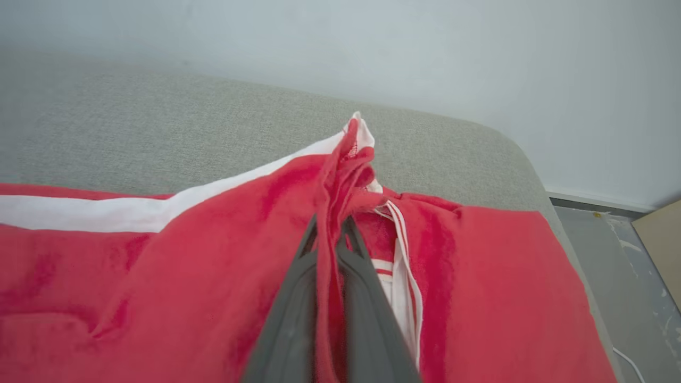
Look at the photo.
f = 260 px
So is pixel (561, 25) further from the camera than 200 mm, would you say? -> yes
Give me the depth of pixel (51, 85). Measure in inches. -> Approximately 9.7 in.
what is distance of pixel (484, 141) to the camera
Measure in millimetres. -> About 322 mm from the camera.
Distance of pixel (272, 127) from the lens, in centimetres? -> Roughly 25.7 cm.
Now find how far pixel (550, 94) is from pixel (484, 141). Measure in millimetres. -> Looks like 269 mm.
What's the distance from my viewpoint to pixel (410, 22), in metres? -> The camera is 0.380 m from pixel (410, 22).
